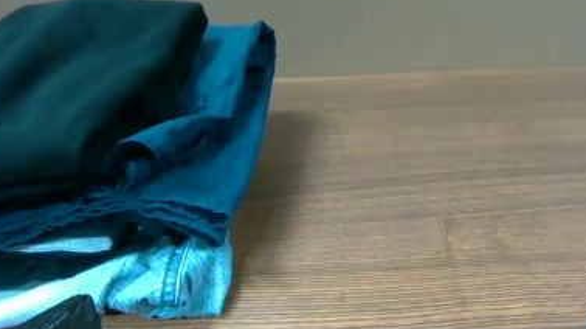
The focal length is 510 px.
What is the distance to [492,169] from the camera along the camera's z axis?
16.32 inches

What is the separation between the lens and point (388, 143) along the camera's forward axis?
46.7cm

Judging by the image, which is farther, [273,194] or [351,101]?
[351,101]

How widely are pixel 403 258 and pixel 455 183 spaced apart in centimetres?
9.7

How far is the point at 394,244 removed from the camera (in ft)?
1.165

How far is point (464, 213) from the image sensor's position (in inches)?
14.69

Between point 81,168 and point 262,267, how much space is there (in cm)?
13.3

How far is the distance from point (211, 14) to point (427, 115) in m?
0.274

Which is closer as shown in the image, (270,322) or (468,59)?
(270,322)

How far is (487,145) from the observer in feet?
1.467

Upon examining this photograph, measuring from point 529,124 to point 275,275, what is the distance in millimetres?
295

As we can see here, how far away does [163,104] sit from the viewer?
357mm

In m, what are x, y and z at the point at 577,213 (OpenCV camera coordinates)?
(0.214, 0.037, 0.358)

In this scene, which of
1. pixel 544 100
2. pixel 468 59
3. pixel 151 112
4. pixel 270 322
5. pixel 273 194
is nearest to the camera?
pixel 270 322

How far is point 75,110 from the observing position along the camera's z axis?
306mm

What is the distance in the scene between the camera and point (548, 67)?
0.572 m

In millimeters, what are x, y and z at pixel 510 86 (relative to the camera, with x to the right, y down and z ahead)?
(246, -88, 542)

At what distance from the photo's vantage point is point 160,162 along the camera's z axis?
1.063 ft

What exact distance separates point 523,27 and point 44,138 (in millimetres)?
509

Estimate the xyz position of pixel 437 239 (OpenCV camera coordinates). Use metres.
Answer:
(0.104, 0.054, 0.353)

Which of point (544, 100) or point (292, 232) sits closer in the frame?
point (292, 232)

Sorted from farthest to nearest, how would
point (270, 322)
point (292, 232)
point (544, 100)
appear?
point (544, 100) → point (292, 232) → point (270, 322)

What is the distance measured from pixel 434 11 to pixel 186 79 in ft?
1.035
